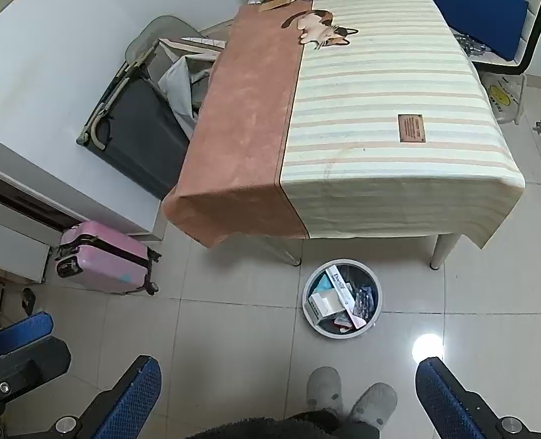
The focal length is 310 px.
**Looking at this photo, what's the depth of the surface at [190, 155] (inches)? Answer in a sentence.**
In camera coordinates, the surface at [190, 155] has a depth of 29.3 inches.

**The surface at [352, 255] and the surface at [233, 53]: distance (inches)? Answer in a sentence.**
The Euclidean distance from the surface at [352, 255] to the surface at [233, 53] measures 35.6 inches.

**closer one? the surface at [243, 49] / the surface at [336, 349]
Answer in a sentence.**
When the surface at [243, 49] and the surface at [336, 349] are compared by distance to the camera, the closer is the surface at [243, 49].

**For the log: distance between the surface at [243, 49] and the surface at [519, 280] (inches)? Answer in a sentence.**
The surface at [243, 49] and the surface at [519, 280] sit about 52.8 inches from each other.

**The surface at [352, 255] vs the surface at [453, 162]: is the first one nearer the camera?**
Nope.

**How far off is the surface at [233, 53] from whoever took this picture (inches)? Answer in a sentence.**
The distance from the camera to the surface at [233, 53] comes out to 35.4 inches.

